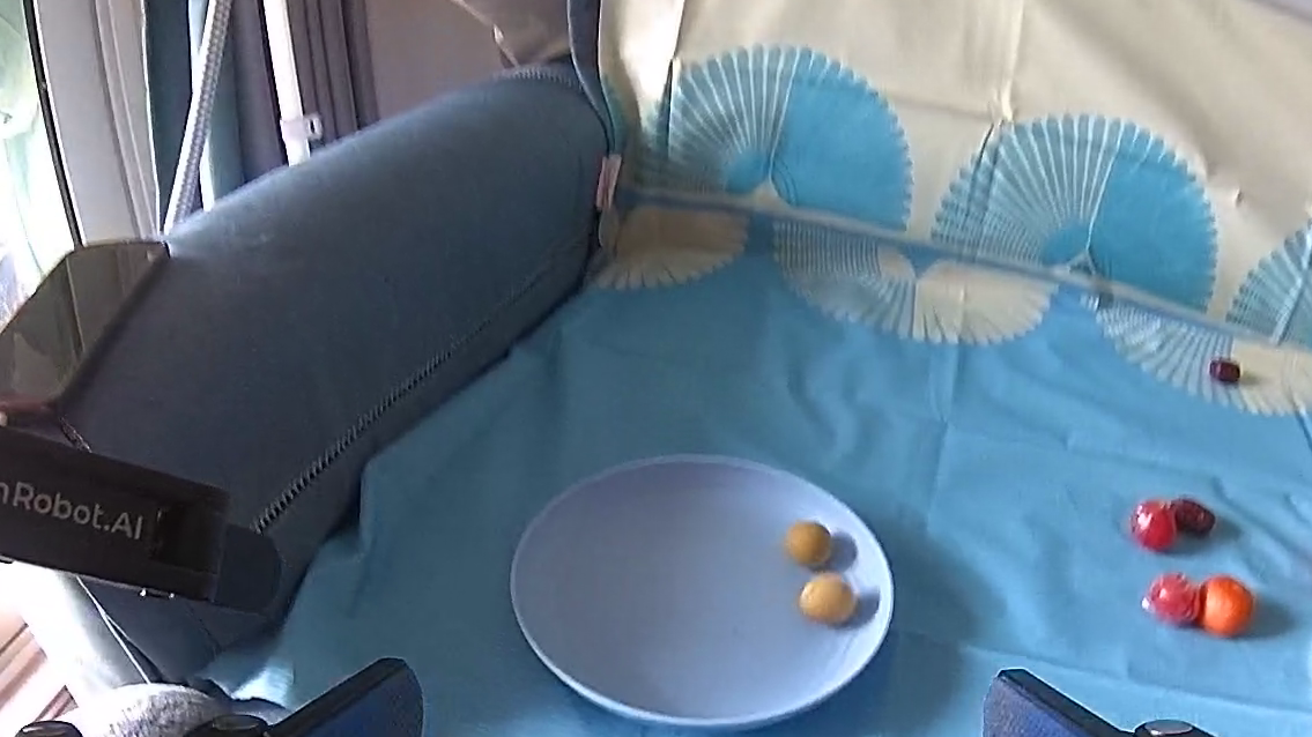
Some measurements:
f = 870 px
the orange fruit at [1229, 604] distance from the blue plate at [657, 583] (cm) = 32.6
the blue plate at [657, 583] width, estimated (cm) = 19.4
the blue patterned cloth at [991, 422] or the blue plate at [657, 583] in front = blue plate
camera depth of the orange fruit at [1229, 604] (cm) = 42.5
